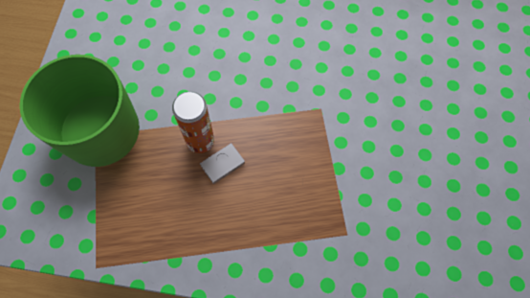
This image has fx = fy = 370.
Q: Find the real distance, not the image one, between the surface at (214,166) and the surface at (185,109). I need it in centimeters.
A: 13 cm.
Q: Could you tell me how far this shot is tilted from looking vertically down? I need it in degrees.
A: 22 degrees.
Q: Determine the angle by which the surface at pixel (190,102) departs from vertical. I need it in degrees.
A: 90 degrees.
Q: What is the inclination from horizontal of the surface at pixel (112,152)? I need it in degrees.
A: 86 degrees.
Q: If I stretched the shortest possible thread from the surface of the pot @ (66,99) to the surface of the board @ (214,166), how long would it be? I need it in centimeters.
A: 13 cm.
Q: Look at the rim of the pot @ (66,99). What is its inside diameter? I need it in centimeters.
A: 15 cm.
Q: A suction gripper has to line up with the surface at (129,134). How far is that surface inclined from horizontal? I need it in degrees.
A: 86 degrees.
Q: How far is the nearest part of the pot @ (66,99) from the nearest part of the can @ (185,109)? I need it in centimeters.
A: 8 cm.
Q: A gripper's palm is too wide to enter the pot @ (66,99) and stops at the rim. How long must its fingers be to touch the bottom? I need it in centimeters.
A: 11 cm.
